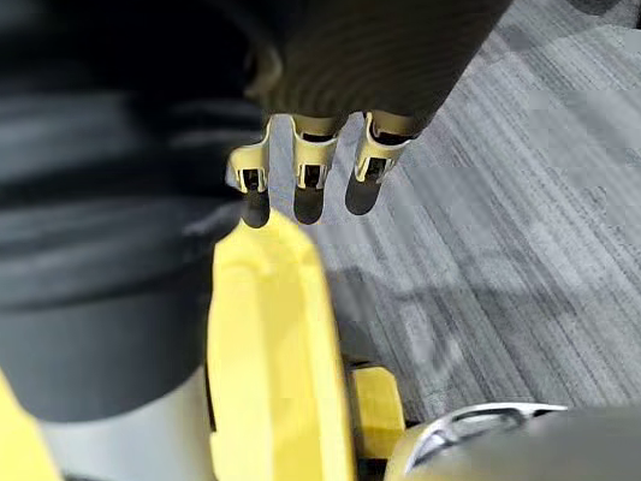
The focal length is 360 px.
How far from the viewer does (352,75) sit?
0.231 ft

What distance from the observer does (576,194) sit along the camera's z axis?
0.557 m

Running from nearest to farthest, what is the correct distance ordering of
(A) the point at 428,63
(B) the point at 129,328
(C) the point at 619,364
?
1. (B) the point at 129,328
2. (A) the point at 428,63
3. (C) the point at 619,364

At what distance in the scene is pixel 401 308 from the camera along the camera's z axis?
58.5 centimetres

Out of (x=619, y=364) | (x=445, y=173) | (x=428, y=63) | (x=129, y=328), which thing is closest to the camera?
(x=129, y=328)

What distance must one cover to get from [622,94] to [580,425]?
0.679 metres

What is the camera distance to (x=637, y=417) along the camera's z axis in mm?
84

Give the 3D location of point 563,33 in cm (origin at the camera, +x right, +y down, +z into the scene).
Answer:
(40.4, -34.7, 64.1)

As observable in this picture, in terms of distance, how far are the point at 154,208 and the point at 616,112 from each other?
28.38 inches

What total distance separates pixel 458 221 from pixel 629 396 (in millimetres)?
298

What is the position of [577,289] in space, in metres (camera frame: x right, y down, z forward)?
(0.343, 0.066, 0.520)

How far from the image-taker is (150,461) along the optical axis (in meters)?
0.058

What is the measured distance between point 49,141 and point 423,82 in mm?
69

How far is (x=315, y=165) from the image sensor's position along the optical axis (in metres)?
0.144

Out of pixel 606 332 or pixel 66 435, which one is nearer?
pixel 66 435

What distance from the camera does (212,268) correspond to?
6.1 cm

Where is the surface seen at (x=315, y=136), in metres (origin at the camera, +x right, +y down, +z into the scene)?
(-0.002, -0.035, 0.122)

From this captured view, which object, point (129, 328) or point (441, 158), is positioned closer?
point (129, 328)

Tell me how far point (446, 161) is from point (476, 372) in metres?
0.337

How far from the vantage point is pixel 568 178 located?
567 mm

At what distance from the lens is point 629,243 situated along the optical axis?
20.39 inches

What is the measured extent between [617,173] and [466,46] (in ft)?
2.026

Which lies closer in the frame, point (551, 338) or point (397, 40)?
point (397, 40)
